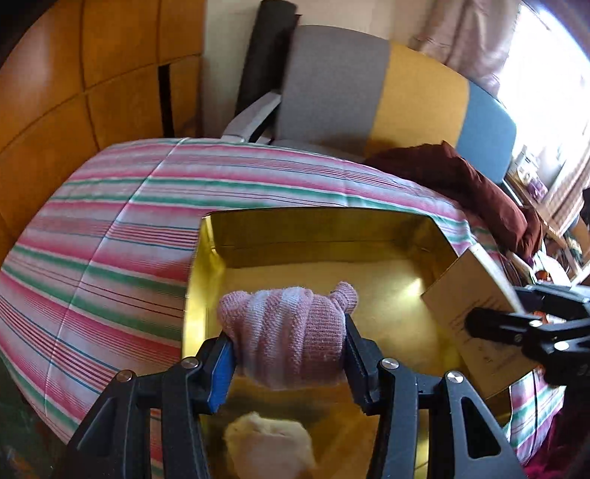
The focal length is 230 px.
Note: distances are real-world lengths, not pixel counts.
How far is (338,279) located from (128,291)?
0.231 meters

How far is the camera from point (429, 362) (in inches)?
7.42

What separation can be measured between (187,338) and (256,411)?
0.277 feet

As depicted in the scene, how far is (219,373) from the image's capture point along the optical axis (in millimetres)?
72

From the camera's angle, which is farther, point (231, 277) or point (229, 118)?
point (229, 118)

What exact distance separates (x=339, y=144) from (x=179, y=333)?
88.8 centimetres

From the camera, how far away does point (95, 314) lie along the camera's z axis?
0.167 meters

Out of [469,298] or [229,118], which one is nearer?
[469,298]

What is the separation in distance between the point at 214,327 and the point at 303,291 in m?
0.124

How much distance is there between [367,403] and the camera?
0.061 m

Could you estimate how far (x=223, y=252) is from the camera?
0.804 feet

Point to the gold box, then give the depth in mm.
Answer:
[320,236], 268 mm

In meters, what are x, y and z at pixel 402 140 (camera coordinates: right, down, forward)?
(0.438, -0.415, 0.811)

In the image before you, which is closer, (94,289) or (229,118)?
(94,289)

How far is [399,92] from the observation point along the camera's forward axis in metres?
0.703

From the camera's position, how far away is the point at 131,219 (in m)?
0.261

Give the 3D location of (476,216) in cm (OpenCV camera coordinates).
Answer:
(40.8, -6.2, 39.8)

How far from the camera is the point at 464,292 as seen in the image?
123mm

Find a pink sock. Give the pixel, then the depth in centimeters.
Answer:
[287,329], 9.2 centimeters
